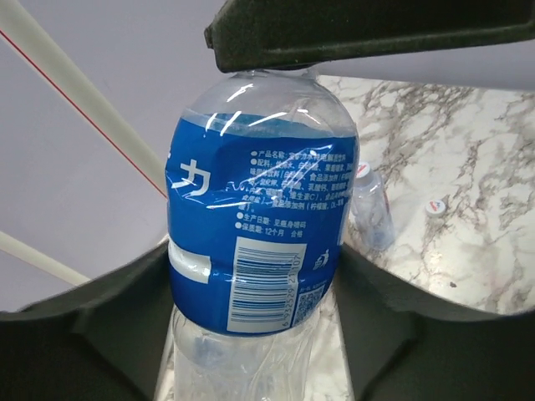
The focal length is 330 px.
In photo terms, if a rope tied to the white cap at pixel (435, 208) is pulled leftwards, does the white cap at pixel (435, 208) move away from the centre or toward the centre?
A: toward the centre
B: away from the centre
A: toward the centre
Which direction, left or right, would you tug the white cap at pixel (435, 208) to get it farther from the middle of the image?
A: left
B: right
B: right
